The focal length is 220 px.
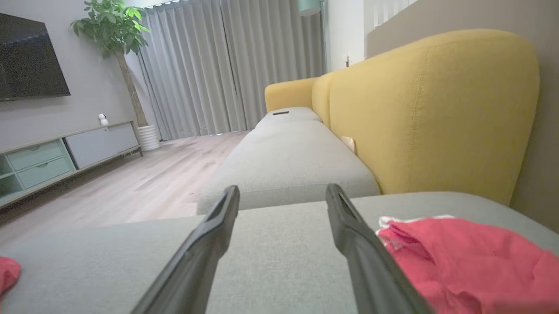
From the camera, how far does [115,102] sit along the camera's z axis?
2.90 m

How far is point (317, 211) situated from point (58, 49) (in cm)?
333.8

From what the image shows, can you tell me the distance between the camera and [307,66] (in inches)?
134.53

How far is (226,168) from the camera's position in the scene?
2.544ft

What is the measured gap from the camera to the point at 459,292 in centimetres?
17.1

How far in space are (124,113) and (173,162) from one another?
4.896 ft

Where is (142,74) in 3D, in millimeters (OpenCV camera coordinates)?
(-2250, -1639, 3465)

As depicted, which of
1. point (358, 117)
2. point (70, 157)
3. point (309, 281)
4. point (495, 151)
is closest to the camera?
point (309, 281)

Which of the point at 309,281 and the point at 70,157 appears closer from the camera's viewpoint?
the point at 309,281

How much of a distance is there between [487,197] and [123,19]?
3.80 meters

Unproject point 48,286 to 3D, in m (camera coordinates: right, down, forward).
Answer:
(-0.342, 0.165, 0.297)

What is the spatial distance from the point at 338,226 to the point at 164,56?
428.0cm

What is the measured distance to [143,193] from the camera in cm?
163.3

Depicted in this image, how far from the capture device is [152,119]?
362.9cm

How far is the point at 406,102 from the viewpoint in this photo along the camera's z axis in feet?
1.63

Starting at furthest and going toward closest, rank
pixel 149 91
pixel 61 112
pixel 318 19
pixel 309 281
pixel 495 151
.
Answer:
1. pixel 149 91
2. pixel 318 19
3. pixel 61 112
4. pixel 495 151
5. pixel 309 281

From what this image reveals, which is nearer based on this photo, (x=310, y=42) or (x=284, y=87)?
(x=284, y=87)

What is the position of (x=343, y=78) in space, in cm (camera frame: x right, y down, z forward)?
(32.9, -50.0, 111.0)

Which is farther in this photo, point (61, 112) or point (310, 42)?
point (310, 42)

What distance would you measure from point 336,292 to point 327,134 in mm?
911

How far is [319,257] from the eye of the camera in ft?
0.93

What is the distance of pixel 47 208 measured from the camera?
1601 millimetres

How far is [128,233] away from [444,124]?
706 mm
